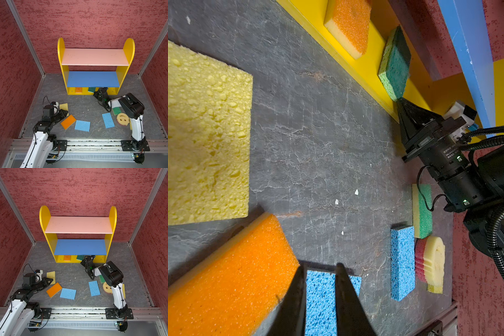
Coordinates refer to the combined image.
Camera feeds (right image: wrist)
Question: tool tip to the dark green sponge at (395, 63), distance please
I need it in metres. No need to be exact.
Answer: 0.36

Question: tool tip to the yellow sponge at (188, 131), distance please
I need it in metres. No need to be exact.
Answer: 0.13

